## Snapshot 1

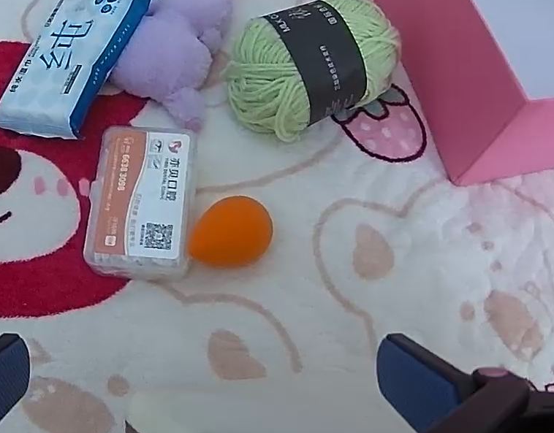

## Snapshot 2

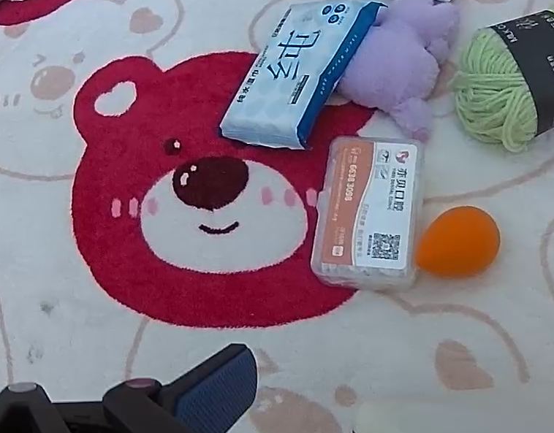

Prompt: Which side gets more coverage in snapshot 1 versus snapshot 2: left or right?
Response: right

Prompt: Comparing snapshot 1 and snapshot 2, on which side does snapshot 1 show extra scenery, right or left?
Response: right

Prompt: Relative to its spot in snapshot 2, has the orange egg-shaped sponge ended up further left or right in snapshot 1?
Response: left

